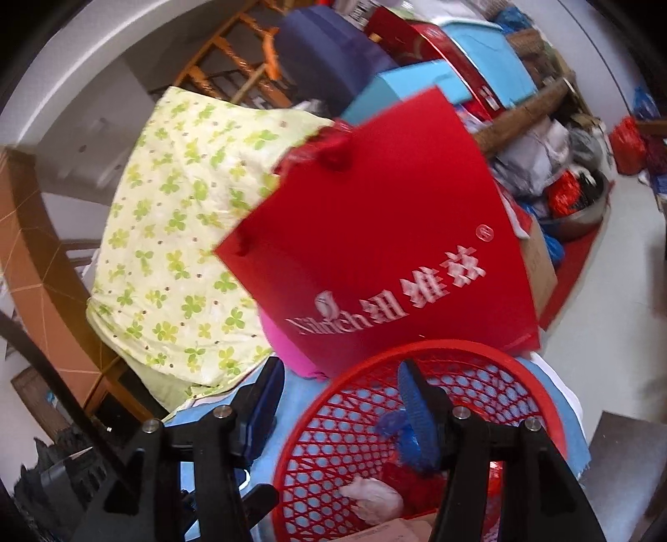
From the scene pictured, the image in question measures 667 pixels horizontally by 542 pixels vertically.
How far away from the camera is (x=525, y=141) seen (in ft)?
2.025

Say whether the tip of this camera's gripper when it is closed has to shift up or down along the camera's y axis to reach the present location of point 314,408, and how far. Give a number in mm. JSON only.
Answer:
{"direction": "down", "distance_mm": 85}

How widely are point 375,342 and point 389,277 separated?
9.4 cm

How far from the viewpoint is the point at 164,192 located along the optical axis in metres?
0.961

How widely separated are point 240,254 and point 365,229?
0.442 ft

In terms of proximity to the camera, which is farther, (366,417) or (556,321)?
(556,321)

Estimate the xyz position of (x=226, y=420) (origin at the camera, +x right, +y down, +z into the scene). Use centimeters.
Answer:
(-3.4, 3.9, 6.6)

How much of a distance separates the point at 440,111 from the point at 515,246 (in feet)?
0.482

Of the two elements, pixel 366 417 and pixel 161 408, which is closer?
pixel 366 417

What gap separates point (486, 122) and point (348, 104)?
34.5 centimetres

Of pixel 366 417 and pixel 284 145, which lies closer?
pixel 366 417

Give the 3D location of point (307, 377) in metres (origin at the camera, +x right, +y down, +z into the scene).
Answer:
(-0.069, 0.197, 0.577)

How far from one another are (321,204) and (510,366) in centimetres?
20.4

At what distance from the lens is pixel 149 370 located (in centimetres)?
101.7

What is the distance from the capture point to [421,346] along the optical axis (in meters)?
0.234

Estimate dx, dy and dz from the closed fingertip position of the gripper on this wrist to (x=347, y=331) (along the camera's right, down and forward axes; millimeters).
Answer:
(12, 8, 177)

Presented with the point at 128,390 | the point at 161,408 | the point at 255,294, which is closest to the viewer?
the point at 255,294

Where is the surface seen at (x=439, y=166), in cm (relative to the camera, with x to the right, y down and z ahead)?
(8.4, -10.5, 18.0)

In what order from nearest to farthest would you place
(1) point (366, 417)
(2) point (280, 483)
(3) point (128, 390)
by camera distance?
1. (2) point (280, 483)
2. (1) point (366, 417)
3. (3) point (128, 390)

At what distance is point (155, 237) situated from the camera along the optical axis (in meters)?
0.980

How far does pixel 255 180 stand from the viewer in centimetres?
65.7

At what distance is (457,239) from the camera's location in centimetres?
21.2

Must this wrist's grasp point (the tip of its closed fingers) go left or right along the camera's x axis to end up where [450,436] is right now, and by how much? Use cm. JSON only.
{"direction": "right", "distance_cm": 3.3}

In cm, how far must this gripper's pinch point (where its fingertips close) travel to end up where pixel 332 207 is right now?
13.6

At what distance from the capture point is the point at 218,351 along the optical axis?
3.229 feet

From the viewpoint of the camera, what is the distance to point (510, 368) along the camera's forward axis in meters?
0.157

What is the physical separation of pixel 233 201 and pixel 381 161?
2.331 ft
